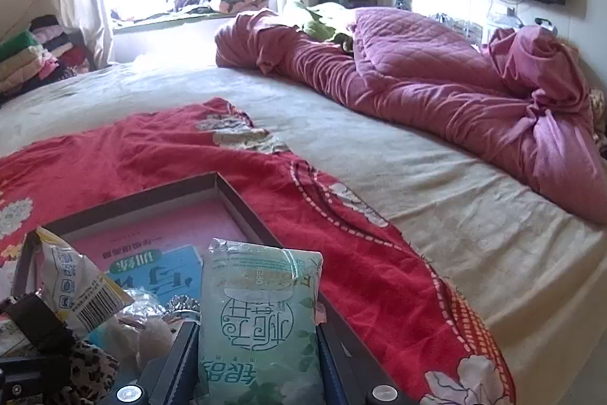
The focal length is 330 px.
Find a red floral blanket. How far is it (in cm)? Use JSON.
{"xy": [422, 331], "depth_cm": 21.6}
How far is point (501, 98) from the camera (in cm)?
47.4
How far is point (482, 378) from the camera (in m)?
0.176
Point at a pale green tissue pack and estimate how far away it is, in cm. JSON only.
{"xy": [259, 365], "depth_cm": 9.8}
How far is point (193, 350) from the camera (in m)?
0.104
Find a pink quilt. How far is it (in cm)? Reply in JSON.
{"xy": [513, 103], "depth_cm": 46.8}
